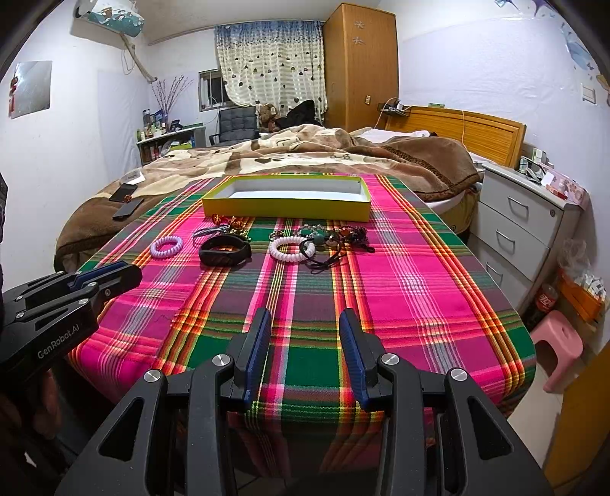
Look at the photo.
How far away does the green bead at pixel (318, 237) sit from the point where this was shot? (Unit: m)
0.291
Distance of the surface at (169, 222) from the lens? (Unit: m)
0.379
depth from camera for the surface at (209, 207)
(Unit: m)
0.376
